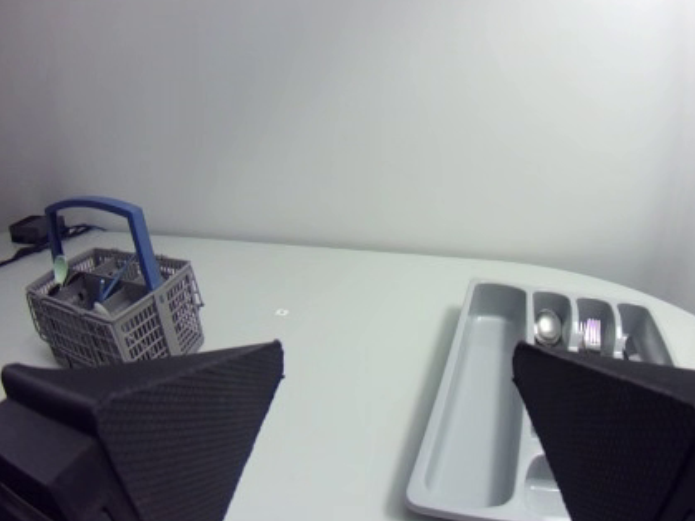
The image puts the fork at (x=592, y=327) at a depth of 0.445 meters.
Measured point to point, the blue handle at (x=136, y=224) and the white table at (x=335, y=299) are 0.335 meters apart.
Between the grey organizer at (x=458, y=423) and pixel (x=561, y=251), the greater distance from the camera belongs to pixel (x=561, y=251).
Behind the blue handle at (x=136, y=224), at a greater camera distance, sits the white table at (x=335, y=299), by 0.251 meters.
The spoon at (x=553, y=326) is at a depth of 0.459 meters.
